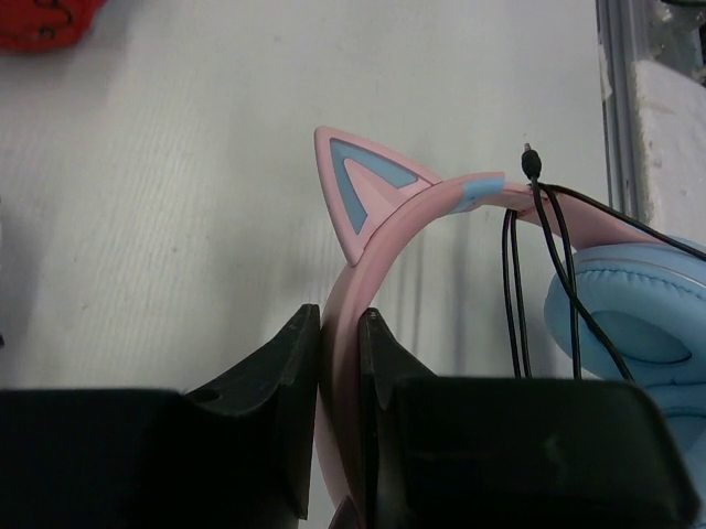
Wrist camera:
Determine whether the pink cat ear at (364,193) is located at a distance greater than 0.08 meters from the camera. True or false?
True.

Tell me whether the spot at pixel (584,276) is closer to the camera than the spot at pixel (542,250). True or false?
True.

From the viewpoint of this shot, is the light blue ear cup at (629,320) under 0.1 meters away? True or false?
False.

